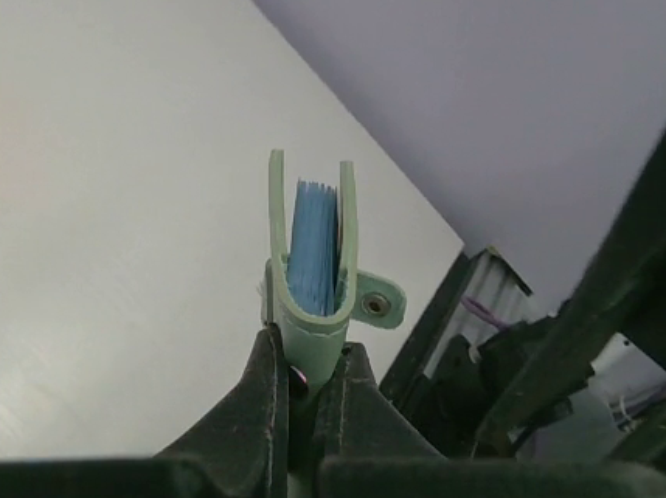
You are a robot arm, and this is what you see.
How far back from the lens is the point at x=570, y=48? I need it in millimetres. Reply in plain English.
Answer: The point at x=570, y=48 appears at a camera distance of 690 millimetres.
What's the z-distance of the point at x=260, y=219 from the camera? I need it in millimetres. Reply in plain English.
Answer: The z-distance from the camera to the point at x=260, y=219 is 577 millimetres.
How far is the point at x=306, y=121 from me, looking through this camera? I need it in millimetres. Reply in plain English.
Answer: The point at x=306, y=121 lies at roughly 727 millimetres from the camera.
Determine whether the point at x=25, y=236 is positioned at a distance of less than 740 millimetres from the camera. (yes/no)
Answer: yes
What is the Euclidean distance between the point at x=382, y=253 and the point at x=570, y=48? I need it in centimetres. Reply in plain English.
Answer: Between the point at x=382, y=253 and the point at x=570, y=48, the distance is 31.7 centimetres.
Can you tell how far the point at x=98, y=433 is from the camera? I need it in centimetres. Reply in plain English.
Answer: From where the picture was taken, the point at x=98, y=433 is about 37.3 centimetres away.
